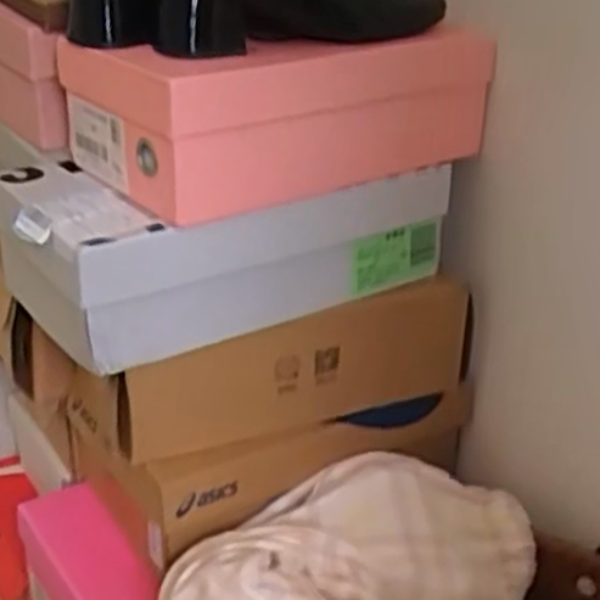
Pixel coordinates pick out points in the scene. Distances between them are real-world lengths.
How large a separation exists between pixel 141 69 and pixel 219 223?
4.48 inches

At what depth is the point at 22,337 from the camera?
31.67 inches

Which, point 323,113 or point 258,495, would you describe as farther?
point 258,495

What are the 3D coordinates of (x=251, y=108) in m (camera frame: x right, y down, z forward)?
(-0.032, -0.127, 0.614)

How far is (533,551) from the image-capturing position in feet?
2.446

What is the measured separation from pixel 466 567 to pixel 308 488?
0.433 ft

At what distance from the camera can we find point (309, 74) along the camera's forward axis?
0.643 meters

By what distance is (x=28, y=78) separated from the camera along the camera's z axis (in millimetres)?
745

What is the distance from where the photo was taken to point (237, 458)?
2.394 feet

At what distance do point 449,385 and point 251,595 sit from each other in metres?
0.304

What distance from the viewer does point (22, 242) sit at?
0.647 metres

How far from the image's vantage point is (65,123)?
729 mm

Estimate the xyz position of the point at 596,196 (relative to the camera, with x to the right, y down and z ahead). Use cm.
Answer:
(31.5, -11.0, 100.1)

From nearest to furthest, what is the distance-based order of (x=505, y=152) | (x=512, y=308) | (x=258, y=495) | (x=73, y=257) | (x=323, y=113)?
(x=73, y=257) → (x=323, y=113) → (x=258, y=495) → (x=505, y=152) → (x=512, y=308)

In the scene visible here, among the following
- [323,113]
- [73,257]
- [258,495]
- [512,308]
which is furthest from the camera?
[512,308]

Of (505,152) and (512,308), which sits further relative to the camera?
(512,308)

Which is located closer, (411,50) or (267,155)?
(267,155)

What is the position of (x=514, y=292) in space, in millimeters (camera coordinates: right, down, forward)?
(247, -9, 1093)

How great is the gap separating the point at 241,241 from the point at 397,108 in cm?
16.5

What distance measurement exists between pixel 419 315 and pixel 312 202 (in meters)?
0.162

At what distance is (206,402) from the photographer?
710mm

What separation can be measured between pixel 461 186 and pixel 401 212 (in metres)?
0.275

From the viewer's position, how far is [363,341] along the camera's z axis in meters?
0.759
